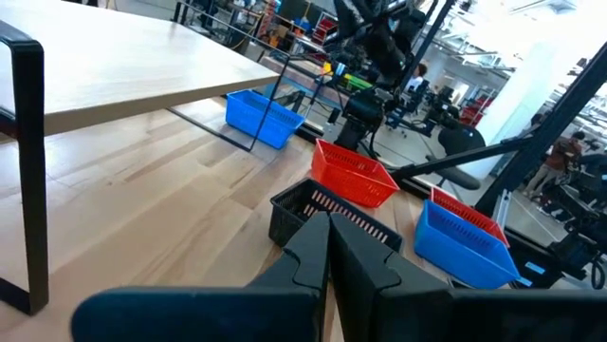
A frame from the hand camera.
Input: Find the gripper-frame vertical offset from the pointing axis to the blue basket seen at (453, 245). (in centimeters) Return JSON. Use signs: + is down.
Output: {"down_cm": 20.7}
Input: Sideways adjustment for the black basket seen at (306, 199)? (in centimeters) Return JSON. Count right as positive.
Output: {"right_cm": -1.0}
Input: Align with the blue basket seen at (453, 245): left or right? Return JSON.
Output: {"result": "right"}
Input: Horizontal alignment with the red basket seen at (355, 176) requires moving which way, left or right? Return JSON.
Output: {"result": "right"}
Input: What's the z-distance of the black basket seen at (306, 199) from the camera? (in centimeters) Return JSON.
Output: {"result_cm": 43.9}
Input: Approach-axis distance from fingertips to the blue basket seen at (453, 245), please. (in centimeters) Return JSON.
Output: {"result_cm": 30.7}
